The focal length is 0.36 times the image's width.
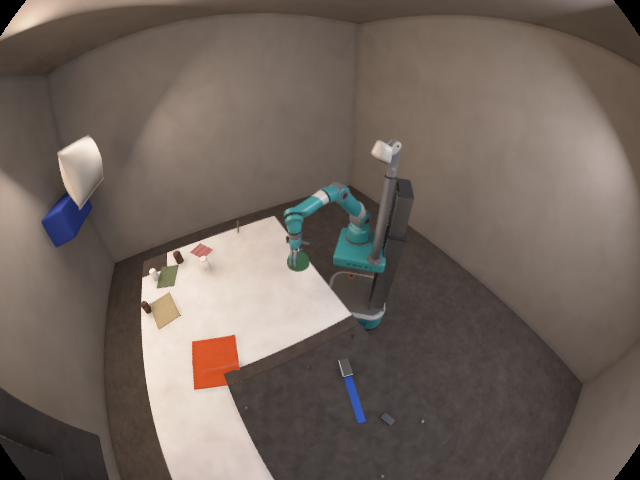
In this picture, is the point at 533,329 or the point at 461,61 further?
the point at 533,329

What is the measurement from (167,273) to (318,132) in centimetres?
255.6

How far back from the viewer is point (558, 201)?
110.6cm

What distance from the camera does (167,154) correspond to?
2.030m

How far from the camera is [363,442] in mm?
575

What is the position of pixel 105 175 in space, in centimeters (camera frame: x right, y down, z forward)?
(-240.3, -72.3, 168.4)

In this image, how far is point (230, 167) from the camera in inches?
100.39

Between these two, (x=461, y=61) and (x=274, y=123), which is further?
(x=274, y=123)

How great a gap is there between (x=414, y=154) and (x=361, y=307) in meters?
1.851

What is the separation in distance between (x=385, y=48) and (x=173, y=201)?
318.4 centimetres

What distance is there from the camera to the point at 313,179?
3.302 m

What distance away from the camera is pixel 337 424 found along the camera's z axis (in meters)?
0.636

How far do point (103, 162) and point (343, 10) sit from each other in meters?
3.113

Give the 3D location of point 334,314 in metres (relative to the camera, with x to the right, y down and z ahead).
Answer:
(0.068, 0.349, 1.032)

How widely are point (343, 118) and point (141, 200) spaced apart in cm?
288.3

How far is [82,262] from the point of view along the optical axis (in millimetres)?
1453

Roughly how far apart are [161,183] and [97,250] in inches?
47.43

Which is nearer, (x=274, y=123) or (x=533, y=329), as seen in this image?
(x=533, y=329)

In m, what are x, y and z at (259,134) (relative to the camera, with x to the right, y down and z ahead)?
(-0.732, -1.277, 2.500)

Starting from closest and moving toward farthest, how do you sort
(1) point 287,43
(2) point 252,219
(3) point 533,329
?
(3) point 533,329 < (1) point 287,43 < (2) point 252,219

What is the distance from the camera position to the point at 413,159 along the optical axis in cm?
242.2

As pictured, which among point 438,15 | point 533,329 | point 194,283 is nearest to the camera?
point 194,283

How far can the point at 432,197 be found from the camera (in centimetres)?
237.7
